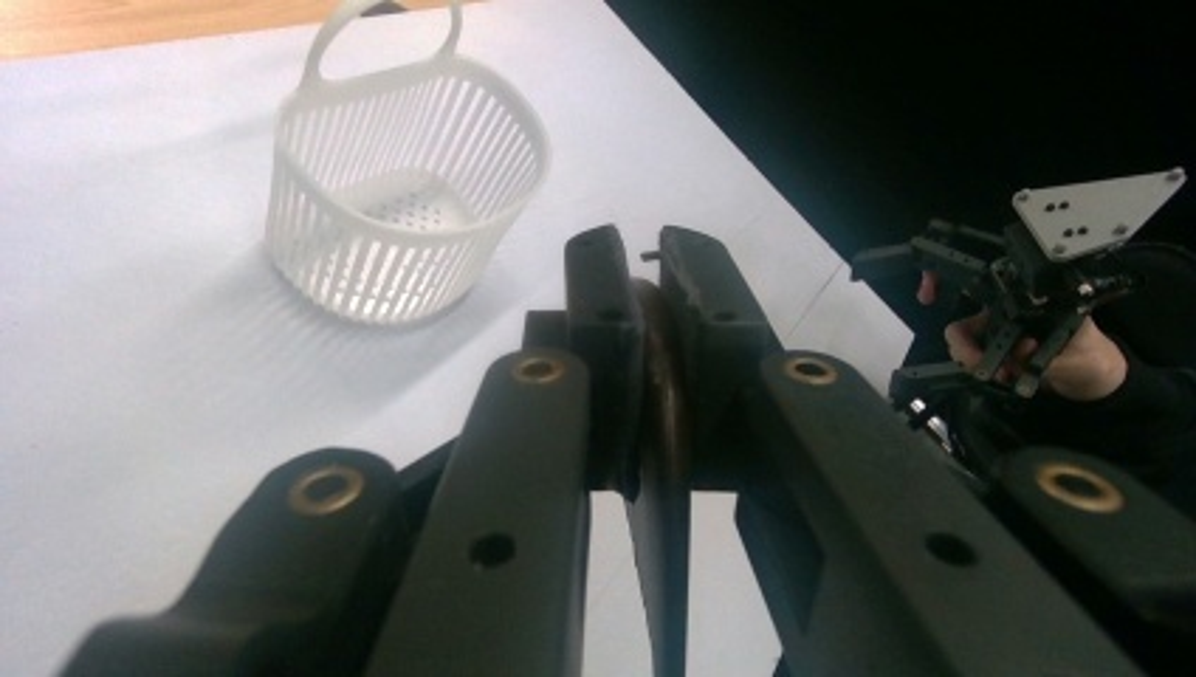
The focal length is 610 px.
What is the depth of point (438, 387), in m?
0.329
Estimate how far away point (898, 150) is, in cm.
67.9
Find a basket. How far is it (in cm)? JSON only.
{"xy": [410, 142], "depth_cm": 35.7}
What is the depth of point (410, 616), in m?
0.049
